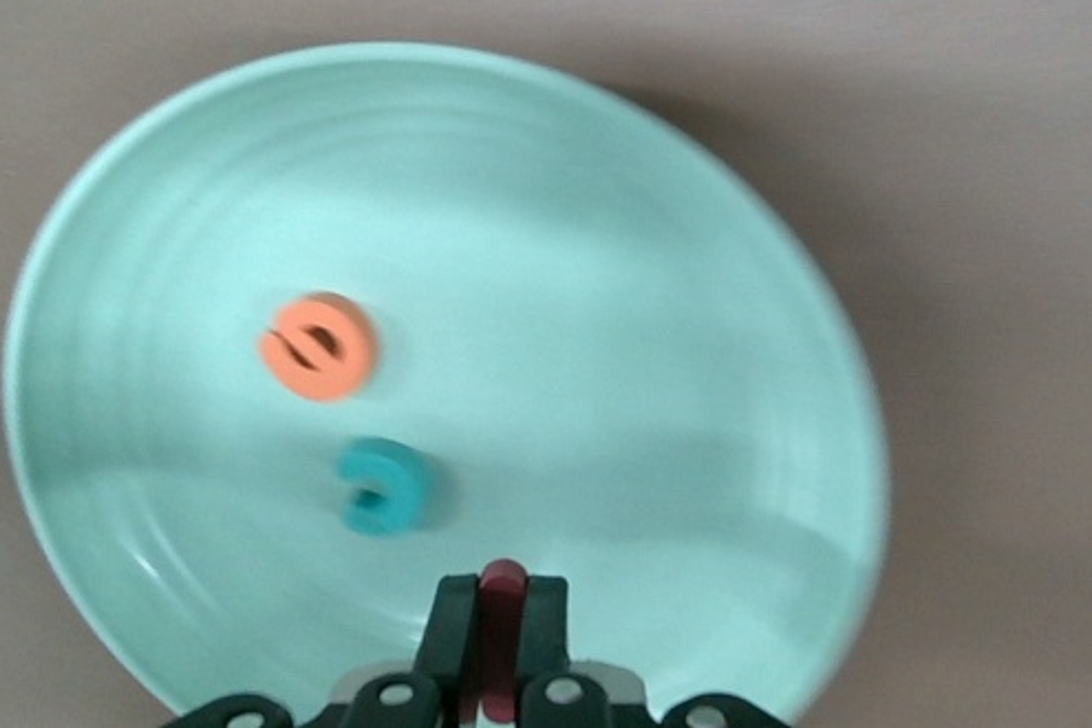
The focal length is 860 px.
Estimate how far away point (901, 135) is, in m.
0.17
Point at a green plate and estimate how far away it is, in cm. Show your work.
Location: (614, 296)
Endpoints: (3, 375), (872, 387)
Span in pixels = sqrt((872 - 3)^2 + (387 - 375)^2) = 869 px
Real span ≈ 18.9 cm
Distance from the camera = focal length * real span / span in pixels = 860 * 18.9 / 869 = 18.7 cm
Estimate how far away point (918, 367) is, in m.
0.19
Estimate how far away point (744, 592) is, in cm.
20.3
